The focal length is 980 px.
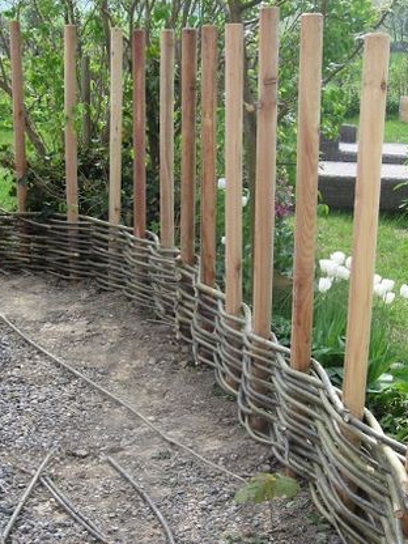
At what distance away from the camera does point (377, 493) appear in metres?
2.36

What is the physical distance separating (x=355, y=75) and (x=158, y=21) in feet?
3.80

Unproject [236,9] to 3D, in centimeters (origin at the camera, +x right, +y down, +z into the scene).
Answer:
(14, -118, 446)

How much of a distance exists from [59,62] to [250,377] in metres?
2.65

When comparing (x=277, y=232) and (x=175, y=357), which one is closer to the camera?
(x=175, y=357)

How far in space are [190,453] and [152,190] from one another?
2.12 m

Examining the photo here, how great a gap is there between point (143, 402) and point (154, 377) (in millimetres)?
234

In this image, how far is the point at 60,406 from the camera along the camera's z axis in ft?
11.7

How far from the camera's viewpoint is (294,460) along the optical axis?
2.93m

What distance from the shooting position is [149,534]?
2.72 meters

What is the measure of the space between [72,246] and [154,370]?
52.7 inches

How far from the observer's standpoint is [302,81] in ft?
8.87

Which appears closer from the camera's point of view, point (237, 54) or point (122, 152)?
point (237, 54)

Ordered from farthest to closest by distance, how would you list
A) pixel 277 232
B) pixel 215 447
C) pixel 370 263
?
pixel 277 232 → pixel 215 447 → pixel 370 263

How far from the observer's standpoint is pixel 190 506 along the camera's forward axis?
2857 mm

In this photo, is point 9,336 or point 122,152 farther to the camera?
point 122,152

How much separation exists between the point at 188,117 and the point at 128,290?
3.71 ft

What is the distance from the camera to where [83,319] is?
4.44 metres

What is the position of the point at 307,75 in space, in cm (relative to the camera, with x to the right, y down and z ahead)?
(28, -53, 268)

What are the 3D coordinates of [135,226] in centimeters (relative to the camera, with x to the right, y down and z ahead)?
(-32, -21, 454)

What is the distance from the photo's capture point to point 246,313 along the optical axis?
342 centimetres

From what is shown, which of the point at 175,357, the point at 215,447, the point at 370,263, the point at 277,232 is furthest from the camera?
the point at 277,232

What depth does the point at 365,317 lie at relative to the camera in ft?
8.18
